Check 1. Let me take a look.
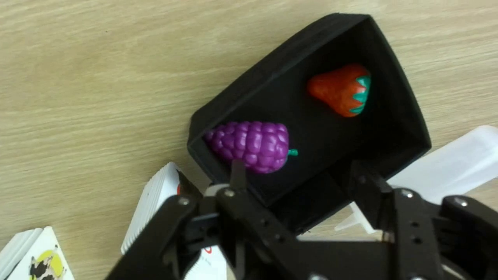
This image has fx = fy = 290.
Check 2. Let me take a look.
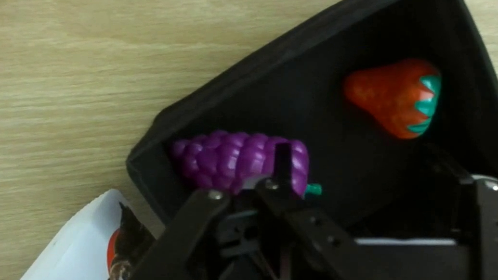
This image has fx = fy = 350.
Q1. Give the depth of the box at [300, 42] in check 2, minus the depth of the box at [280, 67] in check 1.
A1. -5.5 centimeters

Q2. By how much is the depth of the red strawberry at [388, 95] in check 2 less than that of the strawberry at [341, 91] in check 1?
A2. 4.9 centimeters

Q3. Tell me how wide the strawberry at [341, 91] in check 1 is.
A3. 4.2 centimeters

